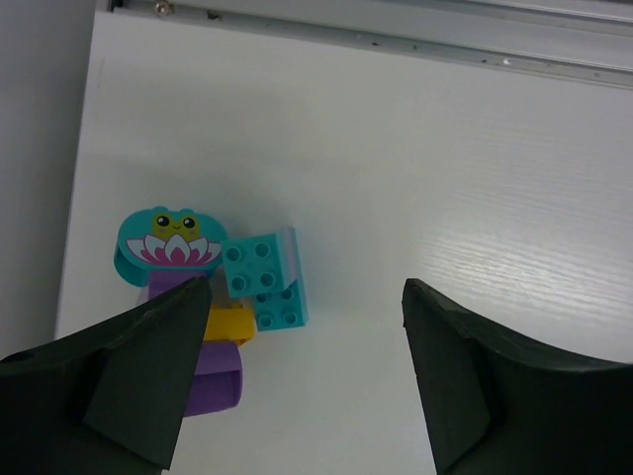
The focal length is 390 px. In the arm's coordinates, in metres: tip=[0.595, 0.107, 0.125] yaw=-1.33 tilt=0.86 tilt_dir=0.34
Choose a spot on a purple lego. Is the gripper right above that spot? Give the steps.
Purple lego: pixel (216, 388)
Going straight down, the gripper lands at: (328, 262)
Error right in the picture ≈ -0.057 m
Error up in the picture ≈ -0.063 m
Picture right, in the arm's axes = (cos(yaw), sin(yaw)) = (cos(-1.33), sin(-1.33)) = (0.238, -0.971)
Picture up, in the arm's axes = (-sin(yaw), cos(yaw)) = (0.971, 0.238)
Move = error right × picture right + error up × picture up = -0.057 × (0.238, -0.971) + (-0.063) × (0.971, 0.238) = (-0.075, 0.040) m
New position = tip + move = (0.595, 0.107) + (-0.075, 0.040) = (0.520, 0.147) m
Length of the move = √((-0.075)² + 0.040²) = 0.085 m
Lined up (within 0.02 m)? 0.085 ≥ 0.02, so no
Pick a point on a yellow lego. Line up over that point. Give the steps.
Yellow lego: pixel (231, 324)
Going straight down, the gripper lands at: (328, 262)
Error right in the picture ≈ -0.055 m
Error up in the picture ≈ -0.034 m
Picture right, in the arm's axes = (cos(yaw), sin(yaw)) = (cos(-1.33), sin(-1.33)) = (0.238, -0.971)
Picture up, in the arm's axes = (-sin(yaw), cos(yaw)) = (0.971, 0.238)
Move = error right × picture right + error up × picture up = -0.055 × (0.238, -0.971) + (-0.034) × (0.971, 0.238) = (-0.046, 0.045) m
New position = tip + move = (0.595, 0.107) + (-0.046, 0.045) = (0.549, 0.152) m
Length of the move = √((-0.046)² + 0.045²) = 0.064 m
Lined up already (within 0.02 m)? 0.064 ≥ 0.02, so no
